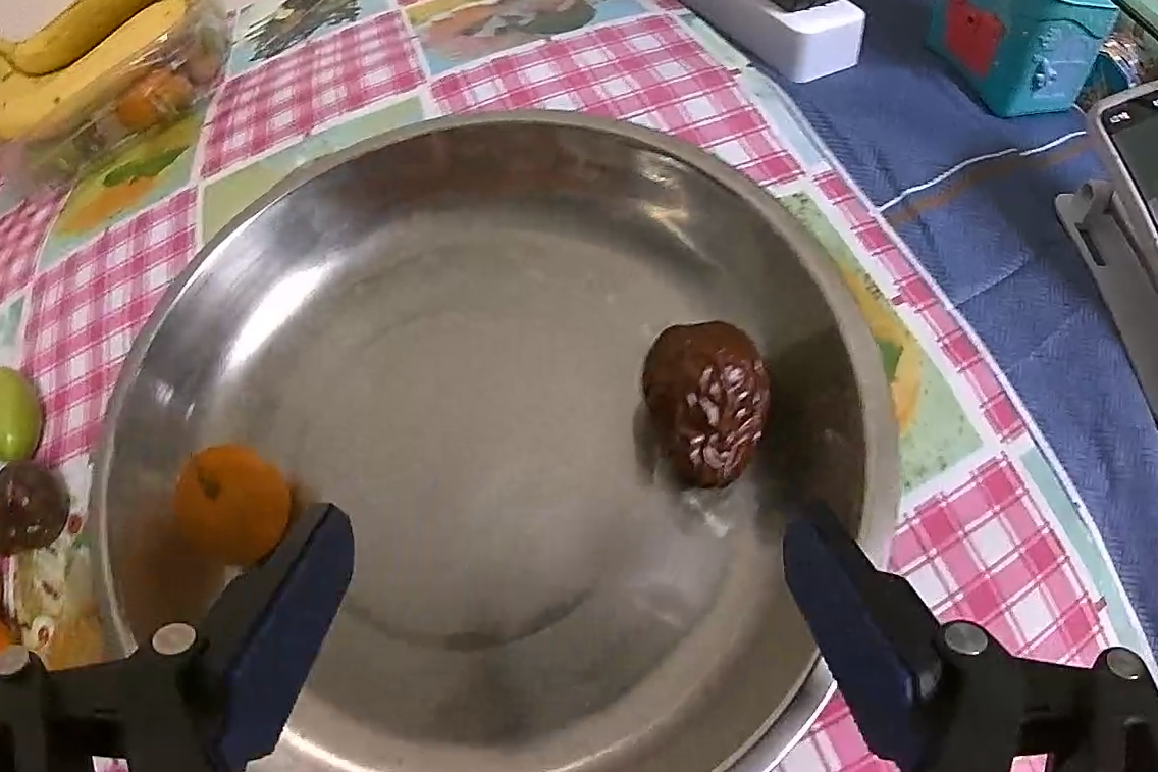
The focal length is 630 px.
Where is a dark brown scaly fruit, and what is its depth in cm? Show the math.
Location: (707, 403)
Edges: (698, 323), (718, 490)
Size in pixels = √((718 − 698)² + (490 − 323)²) = 168 px
Real size ≈ 4.4 cm
Depth = focal length × real size / size in pixels = 630 × 4.4 / 168 = 16.5 cm
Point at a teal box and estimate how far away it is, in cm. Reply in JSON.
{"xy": [1016, 15], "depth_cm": 19.7}
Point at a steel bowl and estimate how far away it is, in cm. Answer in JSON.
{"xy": [466, 173], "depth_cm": 22.3}
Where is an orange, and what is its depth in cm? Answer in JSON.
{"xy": [231, 502], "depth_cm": 15.5}
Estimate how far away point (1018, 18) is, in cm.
19.7
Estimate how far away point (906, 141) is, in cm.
22.7
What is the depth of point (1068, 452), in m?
0.152
